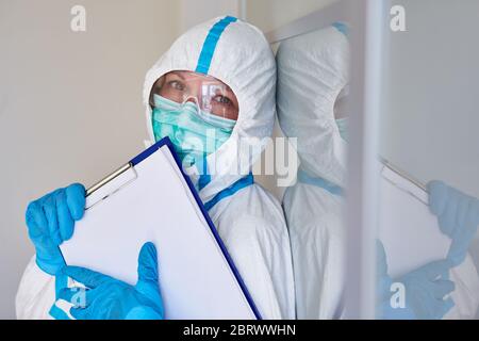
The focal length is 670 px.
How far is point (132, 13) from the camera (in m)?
1.515
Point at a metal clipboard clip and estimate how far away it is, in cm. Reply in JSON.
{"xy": [110, 184], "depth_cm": 110.3}
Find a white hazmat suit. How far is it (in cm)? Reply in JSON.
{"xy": [237, 203], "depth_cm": 116.8}
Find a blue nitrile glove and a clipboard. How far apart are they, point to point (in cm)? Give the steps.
Blue nitrile glove: at (117, 292), depth ~ 104.0 cm
Clipboard: at (174, 240), depth ~ 108.4 cm
Gap across the image ~ 11.3 cm
Depth gap = 108.4 - 104.0 = 4.4 cm
Distance = sqrt(gap across the image**2 + depth gap**2) = sqrt(11.3**2 + 4.4**2) = 12.1 cm
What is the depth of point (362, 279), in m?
0.786
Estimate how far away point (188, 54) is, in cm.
116.6
